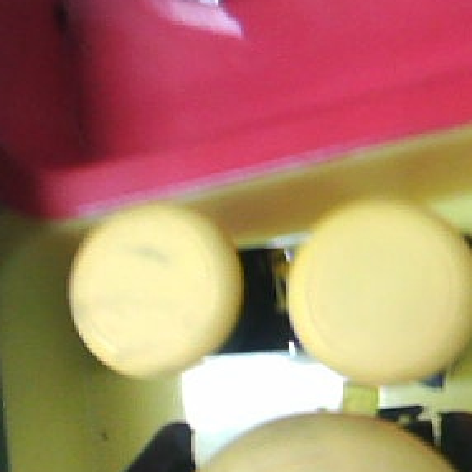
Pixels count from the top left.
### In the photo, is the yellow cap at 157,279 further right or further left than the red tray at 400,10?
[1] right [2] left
[2] left

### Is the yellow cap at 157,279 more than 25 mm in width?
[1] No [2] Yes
[2] Yes

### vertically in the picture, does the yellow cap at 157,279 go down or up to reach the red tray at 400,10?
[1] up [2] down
[1] up

